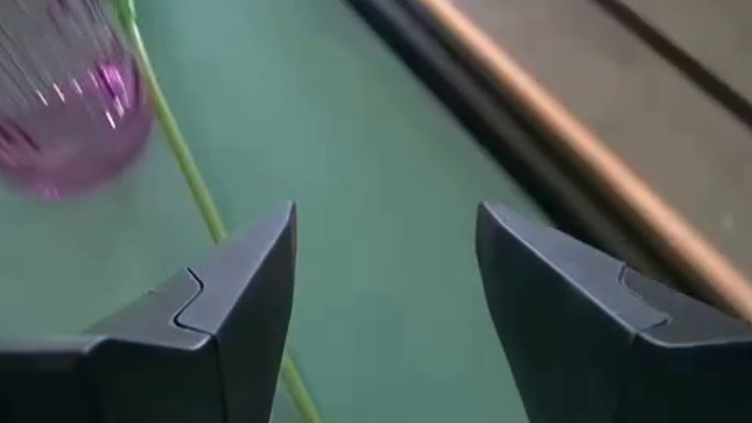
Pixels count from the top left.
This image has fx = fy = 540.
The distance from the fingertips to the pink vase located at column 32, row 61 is 0.118 m.
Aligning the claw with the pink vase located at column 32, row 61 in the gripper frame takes 0.102 m to the left and 0.022 m up.
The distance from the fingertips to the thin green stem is 0.121 m.
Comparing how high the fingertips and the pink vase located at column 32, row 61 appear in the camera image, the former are lower.
